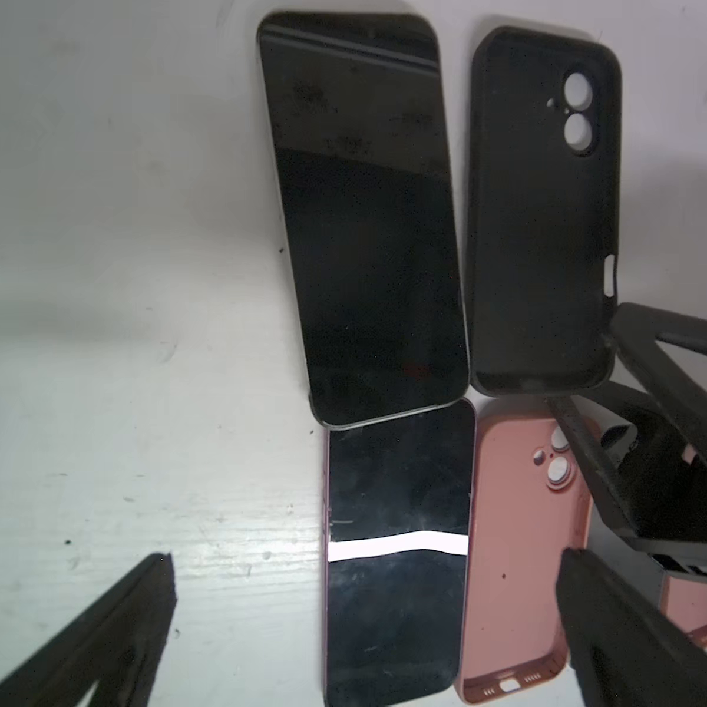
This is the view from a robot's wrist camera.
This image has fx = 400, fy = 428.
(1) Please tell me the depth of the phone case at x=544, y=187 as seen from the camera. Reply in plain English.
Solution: Its depth is about 19.1 cm.
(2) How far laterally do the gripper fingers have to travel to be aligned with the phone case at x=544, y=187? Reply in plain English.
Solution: 8.4 cm to the right.
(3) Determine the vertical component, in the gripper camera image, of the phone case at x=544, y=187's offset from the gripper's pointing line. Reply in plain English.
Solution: Roughly 6.7 cm up.
